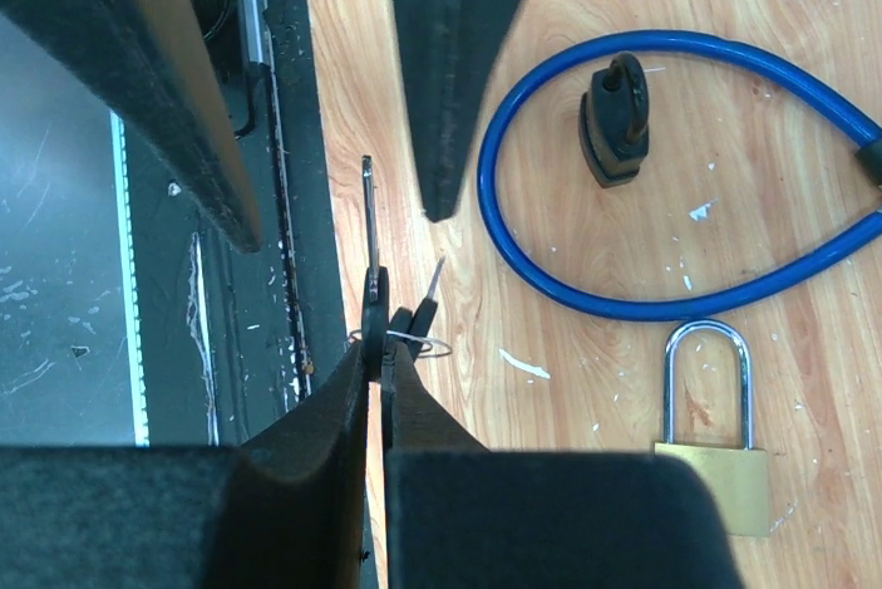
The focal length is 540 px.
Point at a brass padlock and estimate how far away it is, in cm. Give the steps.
Pixel: (730, 469)
Edges: (664, 431), (753, 426)
Size in the image = √((753 − 664)² + (431 − 426)²) = 89 px
True size ≈ 4.7 cm
Distance from the camera = focal length × true size / size in the image = 540 × 4.7 / 89 = 28.5 cm
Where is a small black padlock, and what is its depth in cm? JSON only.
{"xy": [612, 117], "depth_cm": 28.2}
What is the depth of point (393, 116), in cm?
36.4
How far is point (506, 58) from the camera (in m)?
0.351
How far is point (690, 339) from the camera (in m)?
0.312
